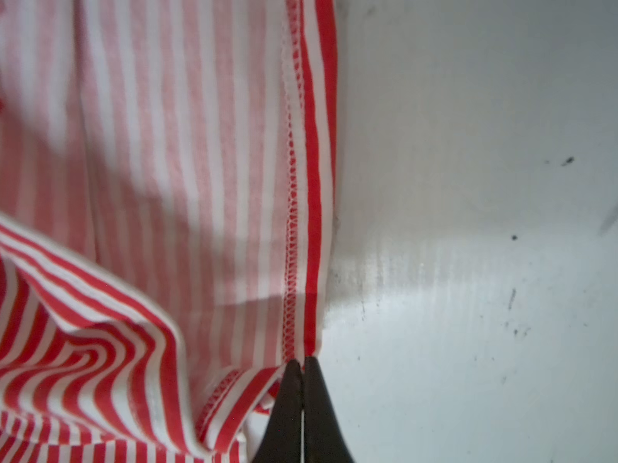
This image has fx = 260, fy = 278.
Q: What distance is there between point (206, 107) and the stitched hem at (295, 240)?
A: 0.049 metres
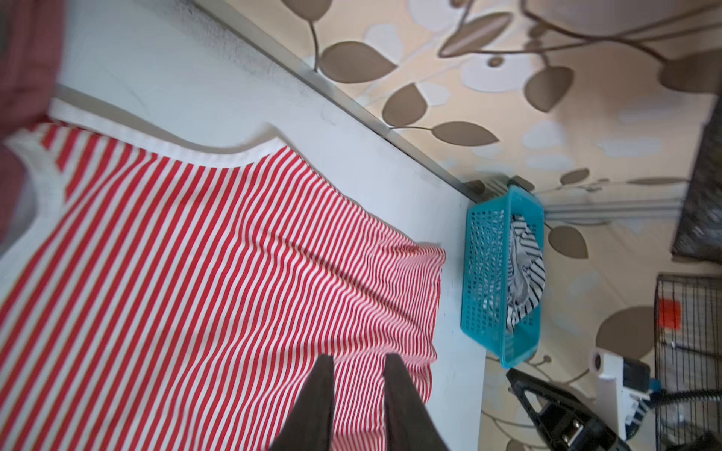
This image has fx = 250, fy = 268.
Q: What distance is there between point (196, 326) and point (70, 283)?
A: 0.096 metres
